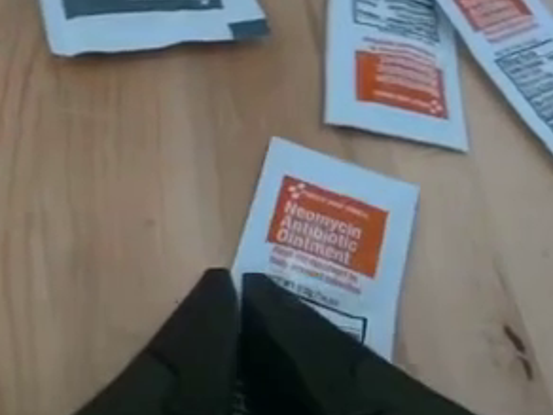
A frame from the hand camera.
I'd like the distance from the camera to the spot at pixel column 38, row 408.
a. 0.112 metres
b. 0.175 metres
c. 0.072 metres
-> c
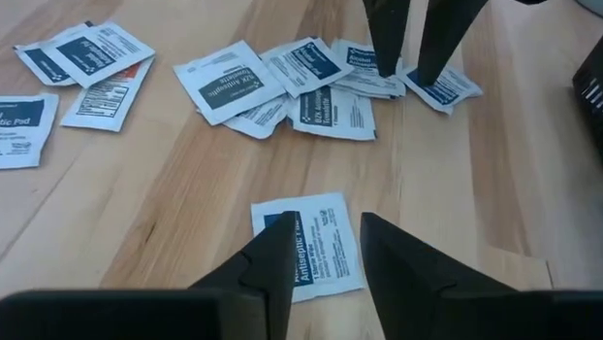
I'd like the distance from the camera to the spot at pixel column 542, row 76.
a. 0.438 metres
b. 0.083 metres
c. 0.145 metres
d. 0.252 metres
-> d
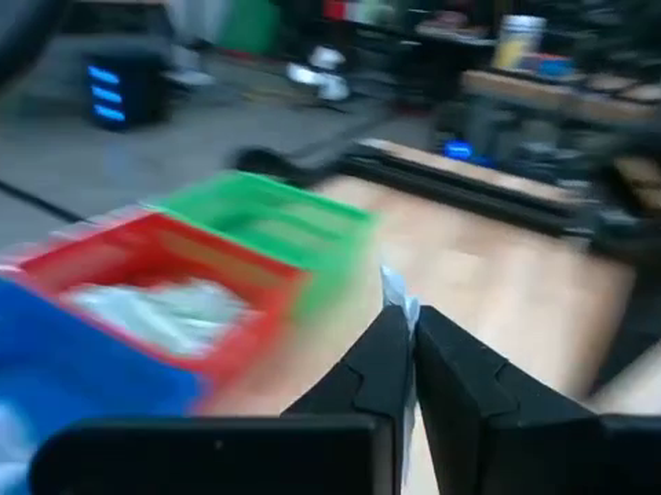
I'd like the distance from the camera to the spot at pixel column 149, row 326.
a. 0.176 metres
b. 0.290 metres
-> b
